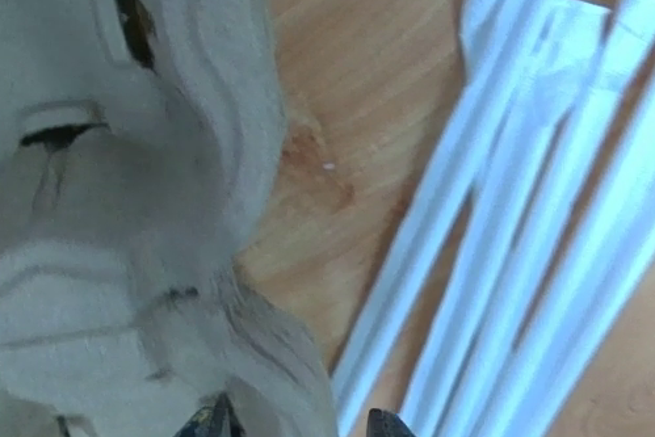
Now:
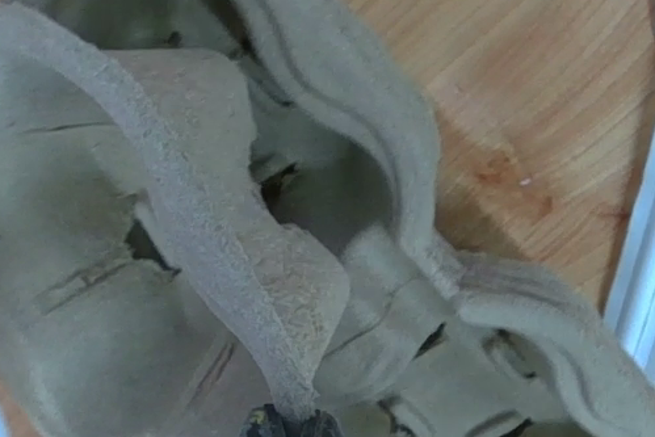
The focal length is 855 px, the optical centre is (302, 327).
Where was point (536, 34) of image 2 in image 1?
[357, 7]
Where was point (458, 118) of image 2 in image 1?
hidden
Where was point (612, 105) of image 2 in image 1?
[423, 97]
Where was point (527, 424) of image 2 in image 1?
hidden
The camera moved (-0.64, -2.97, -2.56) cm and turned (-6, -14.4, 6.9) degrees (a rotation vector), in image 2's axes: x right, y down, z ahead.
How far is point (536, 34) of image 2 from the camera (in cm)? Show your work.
In image 1: (357, 7)
Lens distortion: small
Without the rotation = (357, 7) rotated by (6, 14.4, -6.9) degrees = (540, -136)
Parallax in y = -136 - 34 = -170 px
Pixels from centre = -136 - 327 = -463 px
Depth = (focal length × move down - pixels from centre × move ahead) / parallax = (855 × (-2.97) - (-463) × (-2.56)) / (-170) = (-2539.35 - 1185.28) / (-170) = -3724.63 / (-170) = 21.9 cm
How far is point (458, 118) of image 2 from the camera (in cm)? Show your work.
In image 1: hidden, so can't triangulate
Depth by eye ≈ 23.6 cm
